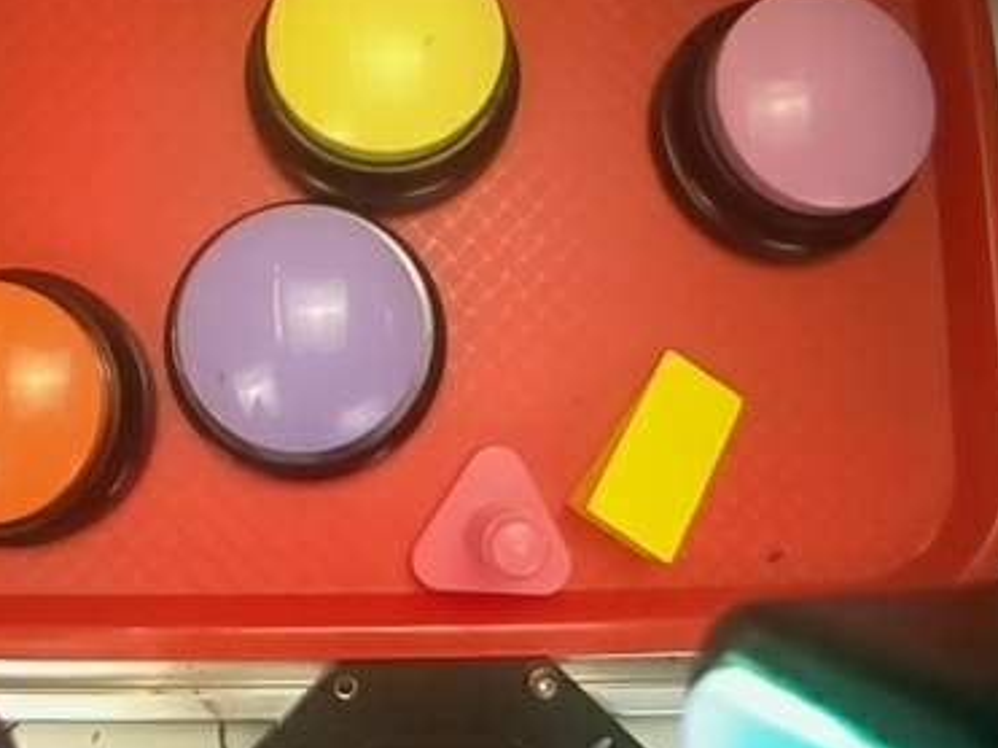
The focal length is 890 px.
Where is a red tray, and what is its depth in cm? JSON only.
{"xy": [41, 9], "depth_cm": 28.7}
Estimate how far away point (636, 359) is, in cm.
28.6
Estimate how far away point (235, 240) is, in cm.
24.8
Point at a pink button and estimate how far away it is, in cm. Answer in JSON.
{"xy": [797, 119], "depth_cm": 25.5}
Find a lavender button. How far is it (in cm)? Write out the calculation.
Position in the image: (310, 332)
Endpoints: (303, 203), (303, 469)
Size in pixels = 469 − 203 = 266 px
Real size ≈ 7.5 cm
Depth = focal length × real size / size in pixels = 890 × 7.5 / 266 = 25.1 cm
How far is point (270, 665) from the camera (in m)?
0.276
